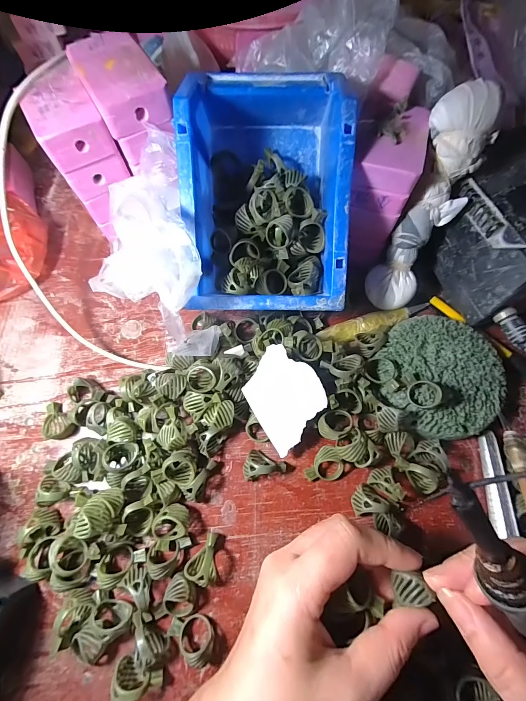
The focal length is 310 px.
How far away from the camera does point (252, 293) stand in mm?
258

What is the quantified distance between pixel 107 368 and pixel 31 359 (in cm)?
7.4

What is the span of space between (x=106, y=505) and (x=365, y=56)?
0.384 metres

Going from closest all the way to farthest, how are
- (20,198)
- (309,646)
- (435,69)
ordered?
(309,646) < (435,69) < (20,198)

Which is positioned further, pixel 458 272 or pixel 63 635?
pixel 458 272

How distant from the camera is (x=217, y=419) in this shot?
23.9 centimetres

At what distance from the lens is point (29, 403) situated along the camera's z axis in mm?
279

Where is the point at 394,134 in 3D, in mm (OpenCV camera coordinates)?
(95, -156, 227)

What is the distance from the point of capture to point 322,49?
0.255m

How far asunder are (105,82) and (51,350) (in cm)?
22.3

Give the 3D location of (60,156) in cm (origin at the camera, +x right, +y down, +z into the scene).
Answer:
(-15.4, -14.8, 23.9)

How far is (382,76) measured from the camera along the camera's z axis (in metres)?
0.258

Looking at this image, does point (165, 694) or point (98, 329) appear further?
point (98, 329)

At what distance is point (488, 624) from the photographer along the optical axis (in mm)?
149

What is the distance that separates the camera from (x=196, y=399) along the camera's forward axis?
246 millimetres

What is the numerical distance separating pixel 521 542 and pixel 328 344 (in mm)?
161

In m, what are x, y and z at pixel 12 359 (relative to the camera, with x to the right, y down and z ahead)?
(-0.236, 0.008, 0.296)

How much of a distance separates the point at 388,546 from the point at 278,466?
9.5 cm

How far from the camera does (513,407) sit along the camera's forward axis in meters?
0.273

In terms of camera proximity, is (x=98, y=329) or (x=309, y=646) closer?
(x=309, y=646)

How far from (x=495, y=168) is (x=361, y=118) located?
11.9 cm

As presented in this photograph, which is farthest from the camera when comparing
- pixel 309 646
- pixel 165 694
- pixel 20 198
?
pixel 20 198

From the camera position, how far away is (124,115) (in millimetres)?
233
